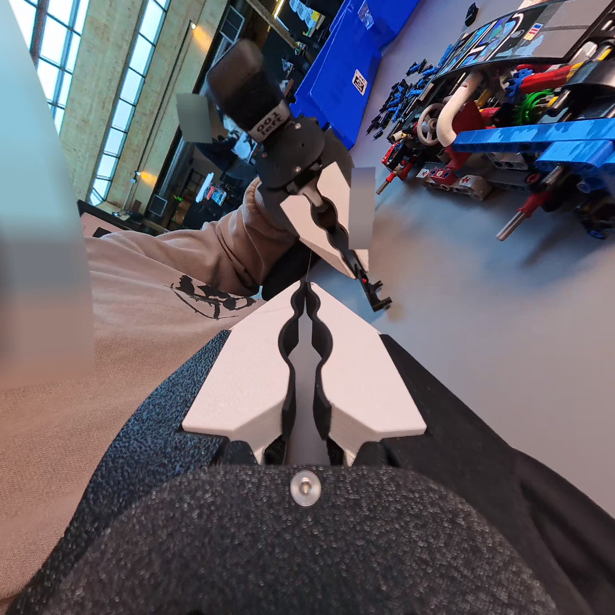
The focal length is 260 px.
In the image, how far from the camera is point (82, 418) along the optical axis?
17.9 centimetres

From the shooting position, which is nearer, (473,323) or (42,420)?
(473,323)

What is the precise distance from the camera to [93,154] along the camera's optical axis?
14.342ft

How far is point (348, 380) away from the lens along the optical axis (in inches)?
3.01

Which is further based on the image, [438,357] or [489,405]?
[438,357]

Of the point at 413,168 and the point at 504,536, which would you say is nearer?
the point at 504,536

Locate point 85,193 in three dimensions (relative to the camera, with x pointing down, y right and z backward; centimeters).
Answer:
(-206.5, -403.4, -469.3)

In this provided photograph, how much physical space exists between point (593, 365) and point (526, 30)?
0.477ft

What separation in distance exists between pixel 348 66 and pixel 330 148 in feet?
1.153

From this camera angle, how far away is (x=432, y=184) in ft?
0.710

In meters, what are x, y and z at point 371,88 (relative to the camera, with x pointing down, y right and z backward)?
(-0.412, 0.119, -0.485)

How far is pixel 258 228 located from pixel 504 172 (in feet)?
0.880

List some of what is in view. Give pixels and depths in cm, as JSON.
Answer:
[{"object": "big lego model", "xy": [519, 146], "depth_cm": 11.9}, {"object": "tan sleeve", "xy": [213, 253], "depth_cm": 39.9}, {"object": "grey table", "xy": [466, 332], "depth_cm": 14.8}, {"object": "blue bin", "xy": [336, 66], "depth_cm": 42.5}]

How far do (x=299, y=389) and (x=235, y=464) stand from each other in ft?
0.704

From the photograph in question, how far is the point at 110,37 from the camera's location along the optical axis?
3.613 meters

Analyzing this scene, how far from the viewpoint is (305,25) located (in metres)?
4.682

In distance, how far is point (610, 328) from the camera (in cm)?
10.1

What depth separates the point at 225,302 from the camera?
36.5 centimetres
